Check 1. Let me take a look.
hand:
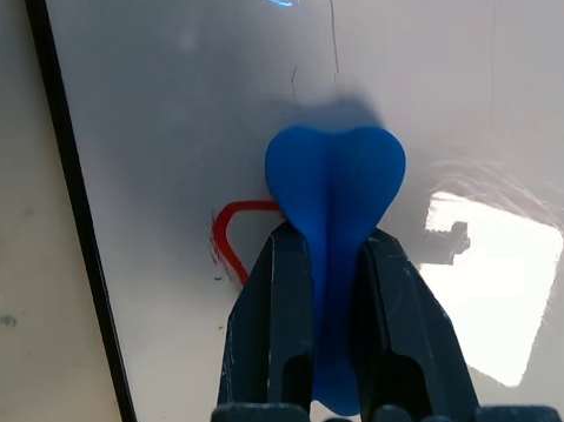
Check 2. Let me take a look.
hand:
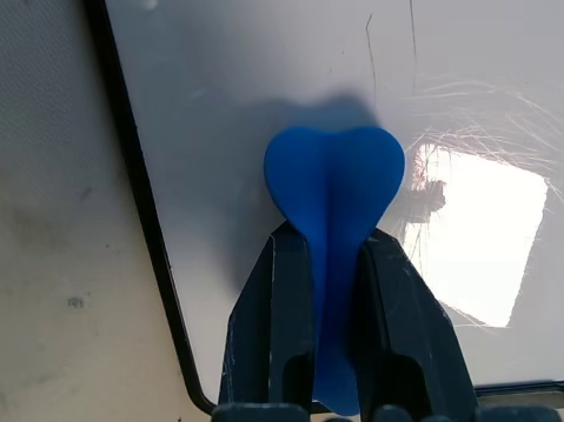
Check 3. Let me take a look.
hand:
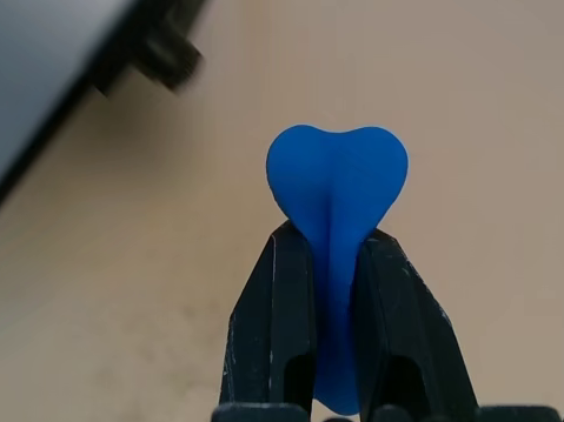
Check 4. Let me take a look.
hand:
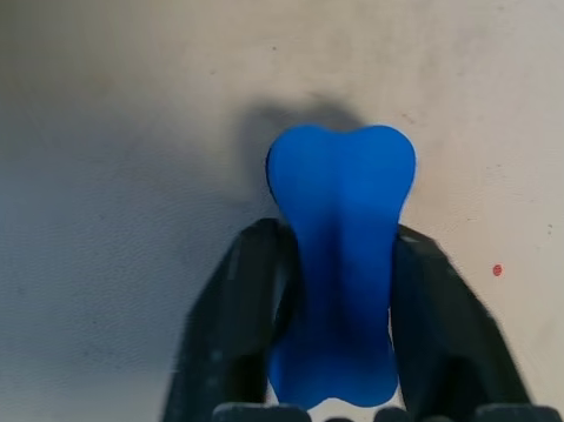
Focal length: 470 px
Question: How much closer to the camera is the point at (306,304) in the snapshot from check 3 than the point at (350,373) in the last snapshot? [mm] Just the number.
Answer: 27

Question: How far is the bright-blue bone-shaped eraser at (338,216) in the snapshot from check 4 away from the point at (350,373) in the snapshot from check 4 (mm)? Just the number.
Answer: 39

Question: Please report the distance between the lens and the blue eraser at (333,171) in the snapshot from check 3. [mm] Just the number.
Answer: 109

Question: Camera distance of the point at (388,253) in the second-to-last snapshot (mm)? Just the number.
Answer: 105

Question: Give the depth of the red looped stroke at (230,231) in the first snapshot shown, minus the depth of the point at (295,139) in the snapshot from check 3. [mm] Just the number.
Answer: 28

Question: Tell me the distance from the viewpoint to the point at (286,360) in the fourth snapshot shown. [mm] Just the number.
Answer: 115

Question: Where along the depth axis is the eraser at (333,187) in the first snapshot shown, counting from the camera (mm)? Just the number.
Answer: 112

